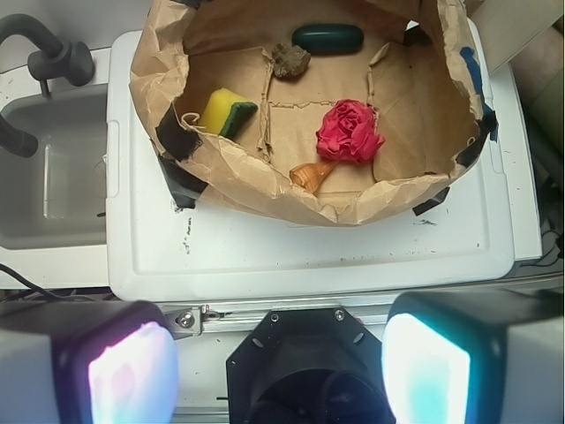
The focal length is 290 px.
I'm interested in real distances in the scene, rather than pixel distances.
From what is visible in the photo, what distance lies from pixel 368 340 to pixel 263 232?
0.134 metres

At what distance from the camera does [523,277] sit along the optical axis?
282 millimetres

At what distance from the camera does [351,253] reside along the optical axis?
27.9cm

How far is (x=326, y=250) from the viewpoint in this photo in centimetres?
28.1

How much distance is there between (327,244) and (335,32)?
21.0 cm

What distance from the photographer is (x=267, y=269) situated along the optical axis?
11.13 inches

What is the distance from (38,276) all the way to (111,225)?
0.107 m

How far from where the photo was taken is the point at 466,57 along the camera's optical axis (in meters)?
0.181

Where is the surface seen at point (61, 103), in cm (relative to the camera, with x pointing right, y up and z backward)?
(-24.3, 13.2, -32.4)

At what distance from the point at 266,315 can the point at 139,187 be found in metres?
0.181

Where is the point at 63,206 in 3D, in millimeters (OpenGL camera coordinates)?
(-256, 12, -349)

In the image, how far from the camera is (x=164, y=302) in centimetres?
28.7

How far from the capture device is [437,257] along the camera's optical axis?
0.904 feet

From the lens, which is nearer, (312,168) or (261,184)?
(261,184)

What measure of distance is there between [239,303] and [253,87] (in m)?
0.216

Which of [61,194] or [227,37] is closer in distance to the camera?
[227,37]

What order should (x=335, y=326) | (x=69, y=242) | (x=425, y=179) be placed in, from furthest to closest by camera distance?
(x=69, y=242) > (x=335, y=326) > (x=425, y=179)

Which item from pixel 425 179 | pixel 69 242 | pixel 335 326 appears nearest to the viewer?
pixel 425 179

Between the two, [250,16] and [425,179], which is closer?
[425,179]

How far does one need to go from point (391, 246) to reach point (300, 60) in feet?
0.647

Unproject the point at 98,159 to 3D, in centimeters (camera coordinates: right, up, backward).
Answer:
(-21.0, 7.0, -35.1)

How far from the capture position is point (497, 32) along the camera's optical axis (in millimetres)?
268

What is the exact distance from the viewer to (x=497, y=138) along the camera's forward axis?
286 millimetres
